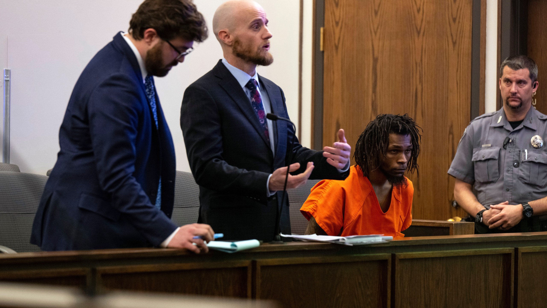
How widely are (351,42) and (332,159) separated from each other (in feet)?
15.2

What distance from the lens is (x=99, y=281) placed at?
2.81 metres

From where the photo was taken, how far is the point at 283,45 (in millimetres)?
8750

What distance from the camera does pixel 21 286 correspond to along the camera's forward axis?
1290 millimetres

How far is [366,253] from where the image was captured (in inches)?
140

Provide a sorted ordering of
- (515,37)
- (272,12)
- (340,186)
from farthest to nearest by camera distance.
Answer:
1. (272,12)
2. (515,37)
3. (340,186)

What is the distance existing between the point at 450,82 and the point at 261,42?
389 cm

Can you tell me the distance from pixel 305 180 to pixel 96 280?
0.84 meters

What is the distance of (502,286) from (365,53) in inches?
170

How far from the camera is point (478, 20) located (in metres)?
7.43

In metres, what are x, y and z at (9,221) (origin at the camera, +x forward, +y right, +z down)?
(5.25, -1.24, 0.32)

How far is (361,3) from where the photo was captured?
8219 mm

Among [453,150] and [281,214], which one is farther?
[453,150]

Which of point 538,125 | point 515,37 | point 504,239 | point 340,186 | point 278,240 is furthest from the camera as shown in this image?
point 515,37

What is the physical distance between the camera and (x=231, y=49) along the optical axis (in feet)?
13.1

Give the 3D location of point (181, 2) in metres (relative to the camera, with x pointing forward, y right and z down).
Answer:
(3.16, -0.26, -0.43)

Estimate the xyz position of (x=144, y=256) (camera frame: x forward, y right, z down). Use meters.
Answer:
(2.90, -0.34, 0.27)

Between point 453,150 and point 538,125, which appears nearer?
point 538,125

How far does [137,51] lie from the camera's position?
3146 millimetres

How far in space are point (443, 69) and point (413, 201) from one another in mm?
935

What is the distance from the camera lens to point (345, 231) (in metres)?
4.73

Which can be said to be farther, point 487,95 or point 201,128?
point 487,95

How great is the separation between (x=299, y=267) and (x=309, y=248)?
0.07 metres
